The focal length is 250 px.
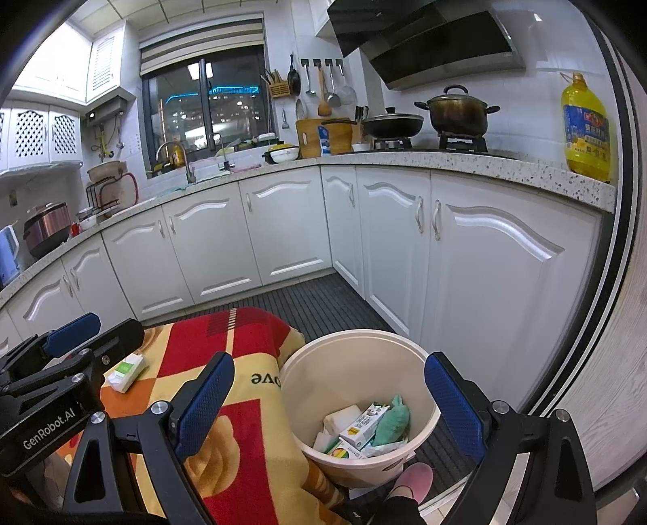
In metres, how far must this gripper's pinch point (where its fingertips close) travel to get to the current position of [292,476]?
0.165

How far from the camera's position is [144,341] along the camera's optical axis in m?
0.393

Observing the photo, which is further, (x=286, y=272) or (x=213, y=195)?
(x=286, y=272)

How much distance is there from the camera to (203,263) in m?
1.338

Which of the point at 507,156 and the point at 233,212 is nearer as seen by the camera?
the point at 507,156

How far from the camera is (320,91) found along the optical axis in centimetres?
132.3

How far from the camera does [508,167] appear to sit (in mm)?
318

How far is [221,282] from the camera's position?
4.689 ft

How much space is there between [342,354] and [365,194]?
2.234ft

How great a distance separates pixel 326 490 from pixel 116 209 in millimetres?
2063

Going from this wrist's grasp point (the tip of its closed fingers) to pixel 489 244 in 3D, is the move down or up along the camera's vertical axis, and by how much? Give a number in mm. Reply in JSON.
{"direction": "up", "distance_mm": 127}

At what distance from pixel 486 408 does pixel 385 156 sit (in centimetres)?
75.9

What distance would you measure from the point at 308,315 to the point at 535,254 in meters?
1.088

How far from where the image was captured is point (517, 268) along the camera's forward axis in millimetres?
394

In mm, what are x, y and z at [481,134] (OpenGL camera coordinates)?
(548, 533, -626)

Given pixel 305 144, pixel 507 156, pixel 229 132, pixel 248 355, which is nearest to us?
pixel 248 355

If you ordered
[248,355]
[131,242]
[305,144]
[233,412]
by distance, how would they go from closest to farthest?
[233,412], [248,355], [131,242], [305,144]

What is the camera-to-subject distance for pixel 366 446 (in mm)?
430

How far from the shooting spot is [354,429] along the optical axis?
45.8cm

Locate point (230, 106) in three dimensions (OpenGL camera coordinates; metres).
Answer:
(-0.750, 1.426, -1.498)

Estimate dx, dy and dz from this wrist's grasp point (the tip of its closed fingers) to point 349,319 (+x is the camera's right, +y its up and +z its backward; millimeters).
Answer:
(116, -123, -1075)

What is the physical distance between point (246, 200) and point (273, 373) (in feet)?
3.844

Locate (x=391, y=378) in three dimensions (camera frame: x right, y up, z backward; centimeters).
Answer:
(13.4, -18.6, -47.2)

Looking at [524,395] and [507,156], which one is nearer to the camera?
[524,395]

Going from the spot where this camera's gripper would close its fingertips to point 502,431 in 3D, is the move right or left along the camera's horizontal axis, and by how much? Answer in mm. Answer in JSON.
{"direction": "right", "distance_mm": 55}

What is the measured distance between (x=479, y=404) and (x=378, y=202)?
0.874 metres

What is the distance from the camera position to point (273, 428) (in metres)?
0.239
